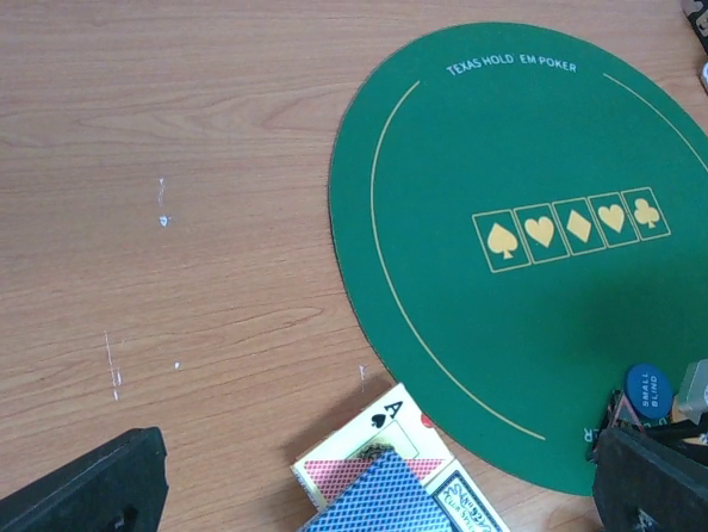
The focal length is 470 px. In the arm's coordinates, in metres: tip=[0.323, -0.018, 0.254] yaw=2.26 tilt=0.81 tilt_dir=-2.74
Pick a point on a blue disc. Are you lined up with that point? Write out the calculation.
Blue disc: pixel (647, 387)
Spot straight below the gripper: (279, 452)
Error right in the picture ≈ 0.317 m
Error up in the picture ≈ 0.053 m
Picture right, in the arm's axes = (cos(yaw), sin(yaw)) = (cos(2.26), sin(2.26)) = (-0.636, 0.772)
Picture up, in the arm's axes = (-sin(yaw), cos(yaw)) = (-0.772, -0.636)
Move = error right * picture right + error up * picture up = 0.317 * (-0.636, 0.772) + 0.053 * (-0.772, -0.636) = (-0.243, 0.211) m
Goal = tip + move = (0.323, -0.018) + (-0.243, 0.211) = (0.080, 0.193) m
Length of the move = sqrt((-0.243)^2 + 0.211^2) = 0.322 m
Lined up (within 0.02 m)? 0.322 >= 0.02, so no
